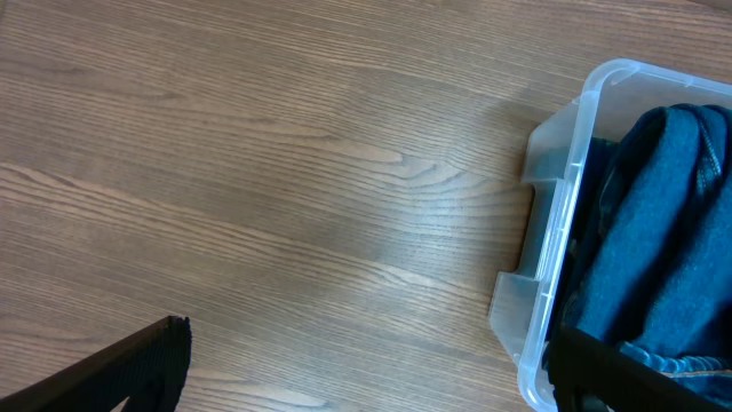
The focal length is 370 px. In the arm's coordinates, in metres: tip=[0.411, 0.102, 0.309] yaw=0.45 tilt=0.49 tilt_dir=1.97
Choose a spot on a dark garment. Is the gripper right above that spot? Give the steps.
Dark garment: pixel (649, 303)
Where the gripper would land: (358, 247)
Gap right in the image ~ 0.213 m
Gap up in the image ~ -0.028 m
Image right, in the arm's axes = (cos(yaw), sin(yaw)) = (cos(0.45), sin(0.45)) = (0.900, 0.435)
Image up, in the arm's axes = (-sin(yaw), cos(yaw)) = (-0.435, 0.900)
Move = gap right * image right + gap up * image up = 0.213 * (0.900, 0.435) + (-0.028) * (-0.435, 0.900) = (0.204, 0.067) m
Goal = tip + move = (0.411, 0.102) + (0.204, 0.067) = (0.615, 0.169) m
Length of the move = sqrt(0.204**2 + 0.067**2) = 0.215 m
Lined up (within 0.02 m)? 0.215 >= 0.02, so no
